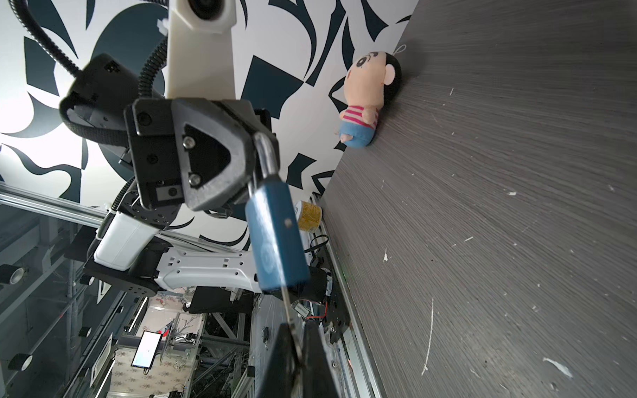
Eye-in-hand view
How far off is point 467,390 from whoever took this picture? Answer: 0.231m
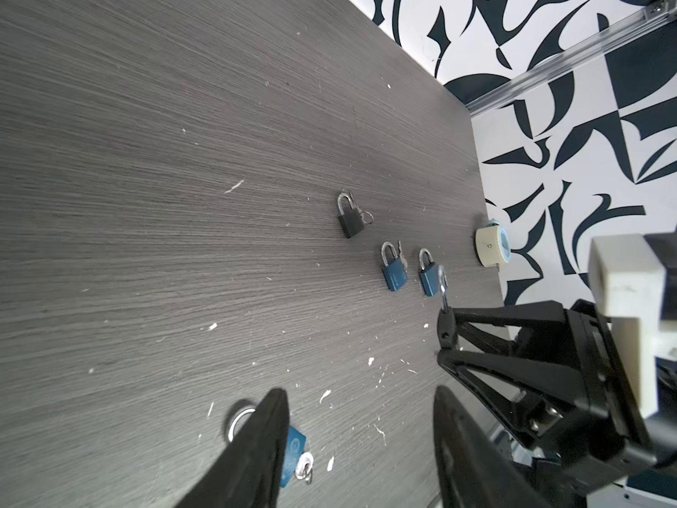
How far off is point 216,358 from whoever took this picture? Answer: 0.238m
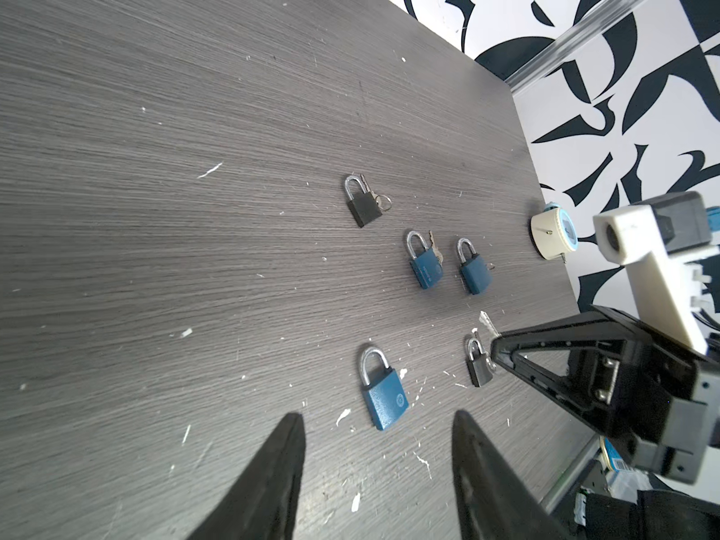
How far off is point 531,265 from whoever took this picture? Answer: 0.532m
